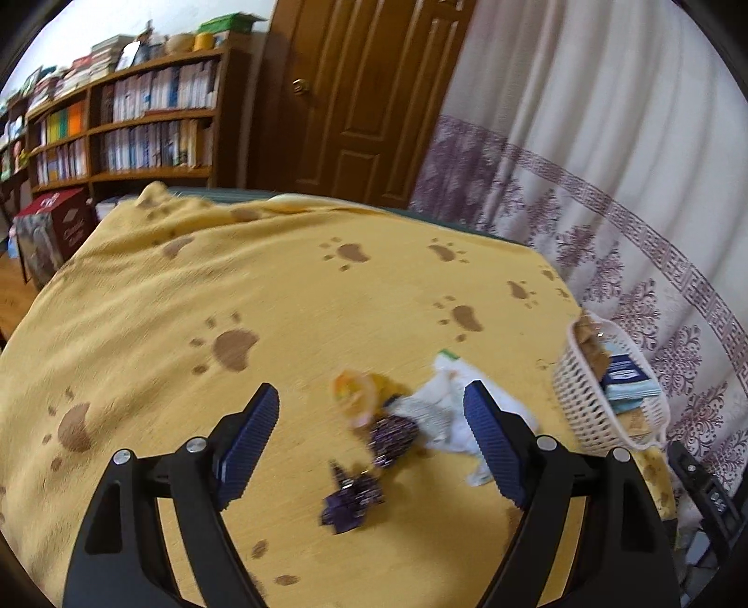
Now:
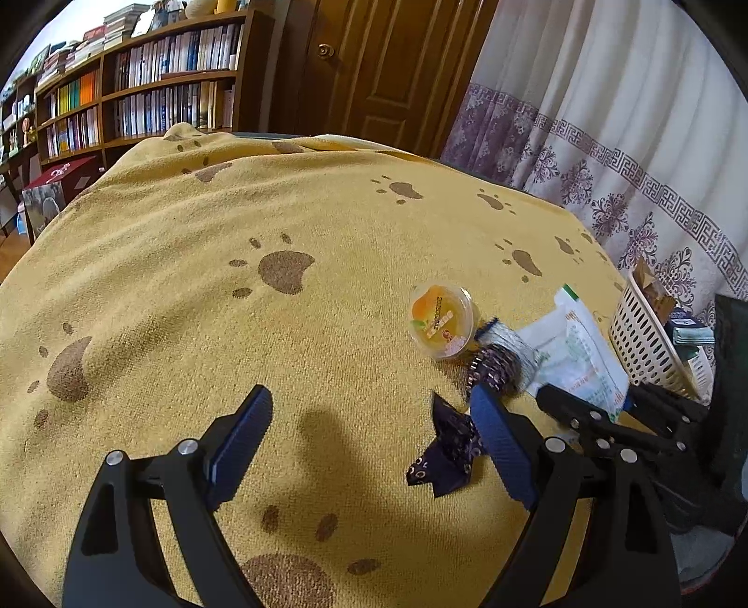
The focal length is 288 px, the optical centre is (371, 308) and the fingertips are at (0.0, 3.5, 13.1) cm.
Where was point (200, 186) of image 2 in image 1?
[167, 262]
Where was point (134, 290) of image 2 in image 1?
[119, 365]
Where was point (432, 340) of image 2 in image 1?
[347, 412]
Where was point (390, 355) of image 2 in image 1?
[313, 423]
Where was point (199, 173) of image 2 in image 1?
[167, 247]
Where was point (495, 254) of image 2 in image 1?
[432, 315]
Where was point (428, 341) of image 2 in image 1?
[345, 412]
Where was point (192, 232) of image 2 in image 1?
[161, 312]
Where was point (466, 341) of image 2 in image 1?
[370, 416]
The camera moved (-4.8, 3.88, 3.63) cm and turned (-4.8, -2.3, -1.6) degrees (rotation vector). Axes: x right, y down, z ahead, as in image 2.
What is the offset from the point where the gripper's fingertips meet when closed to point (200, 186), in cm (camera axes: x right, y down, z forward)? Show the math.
Same point in image 1: (167, 262)
Lens distortion: too large to triangulate
Depth by eye ≈ 22.2 cm
Right of the camera ≈ -16.4 cm
Down from the camera ≈ -11.7 cm
Offset = (right, down, depth) − fingertips = (-16.4, -11.7, 22.2) − (0.0, 3.5, 13.1) = (-16.4, -15.2, 9.1) cm
Would the fingertips close on that exact spot? no
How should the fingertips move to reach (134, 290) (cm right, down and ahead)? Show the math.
Same point in image 1: (119, 365)
Lens distortion: too large to triangulate
Depth by eye ≈ 14.1 cm
Right of the camera ≈ -15.5 cm
Down from the camera ≈ -1.2 cm
Offset = (right, down, depth) − fingertips = (-15.5, -1.2, 14.1) − (0.0, 3.5, 13.1) = (-15.5, -4.7, 1.0) cm
Would the fingertips close on that exact spot? no
